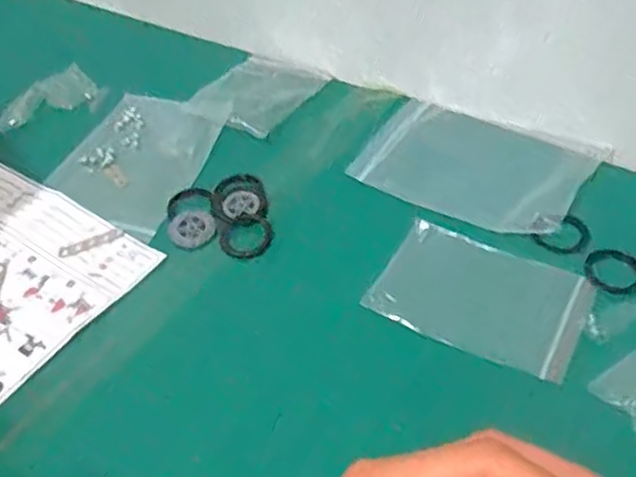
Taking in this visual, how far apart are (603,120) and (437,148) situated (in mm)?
125

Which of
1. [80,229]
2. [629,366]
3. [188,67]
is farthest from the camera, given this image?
[188,67]

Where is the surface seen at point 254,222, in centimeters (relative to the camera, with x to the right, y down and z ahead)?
(-4.6, -1.2, 52.7)

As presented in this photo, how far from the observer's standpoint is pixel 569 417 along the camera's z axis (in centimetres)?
40.1

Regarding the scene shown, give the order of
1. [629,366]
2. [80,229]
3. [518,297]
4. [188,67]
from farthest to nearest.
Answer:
[188,67]
[80,229]
[518,297]
[629,366]

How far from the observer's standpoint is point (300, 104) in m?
0.636

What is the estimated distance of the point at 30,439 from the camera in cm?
41.7

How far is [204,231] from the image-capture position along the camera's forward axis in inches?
20.67

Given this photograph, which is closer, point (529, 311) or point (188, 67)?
point (529, 311)

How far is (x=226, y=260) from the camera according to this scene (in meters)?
0.502

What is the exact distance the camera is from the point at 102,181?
0.584 meters

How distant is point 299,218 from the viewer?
20.65 inches

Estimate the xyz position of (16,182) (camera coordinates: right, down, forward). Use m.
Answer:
(-0.242, -0.045, 0.573)

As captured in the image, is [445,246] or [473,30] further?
[473,30]

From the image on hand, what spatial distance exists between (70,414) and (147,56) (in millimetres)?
464

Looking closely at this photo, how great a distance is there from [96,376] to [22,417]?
0.048 meters

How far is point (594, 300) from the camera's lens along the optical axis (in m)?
0.455

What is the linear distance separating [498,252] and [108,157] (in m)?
0.331

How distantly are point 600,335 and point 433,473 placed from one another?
222mm

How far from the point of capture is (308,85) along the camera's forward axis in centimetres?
65.1

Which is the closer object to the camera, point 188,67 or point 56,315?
point 56,315

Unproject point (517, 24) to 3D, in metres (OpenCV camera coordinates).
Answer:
(0.154, -0.164, 0.557)

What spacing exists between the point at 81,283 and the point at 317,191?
18.4 cm
